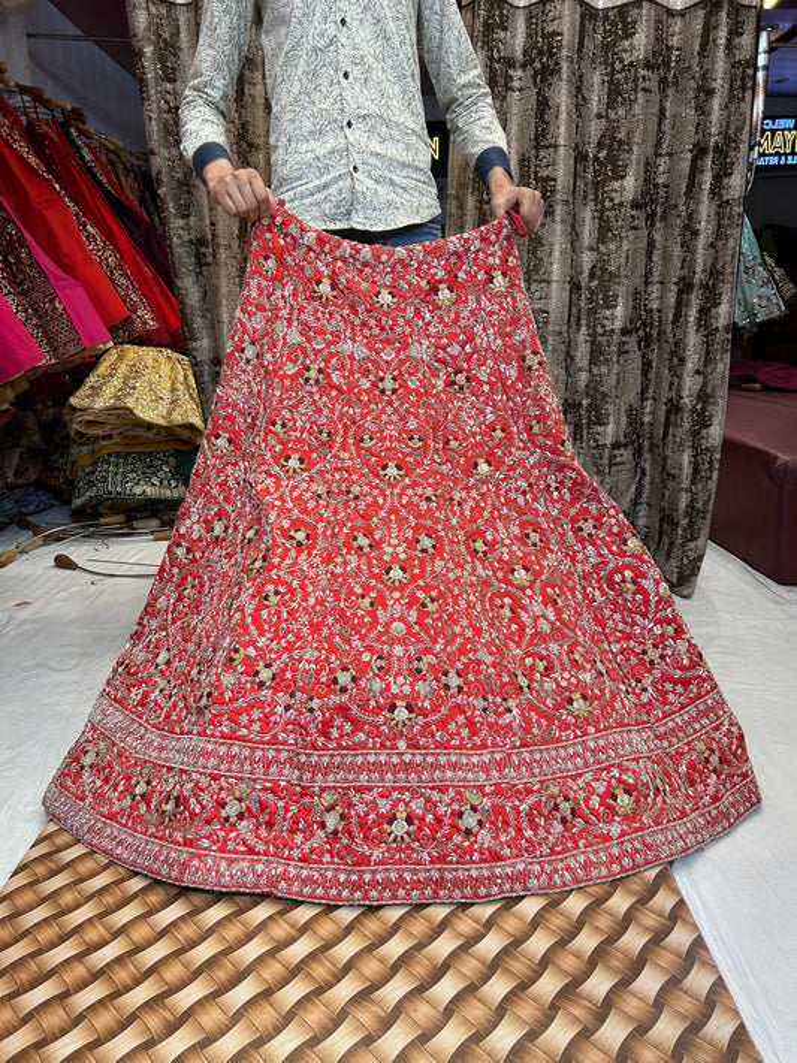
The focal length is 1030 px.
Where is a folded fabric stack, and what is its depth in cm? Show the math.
Position in the image: (133, 431)
Edges: (111, 512), (157, 347)
Size in the image = √((157 - 111)² + (512 - 347)²) = 171 px
True size ≈ 41.0 cm
Distance = focal length · true size / size in the image = 1030 · 41.0 / 171 = 247.0 cm
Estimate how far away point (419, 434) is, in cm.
131.7
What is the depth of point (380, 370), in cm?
132.3
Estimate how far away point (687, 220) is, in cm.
181.6
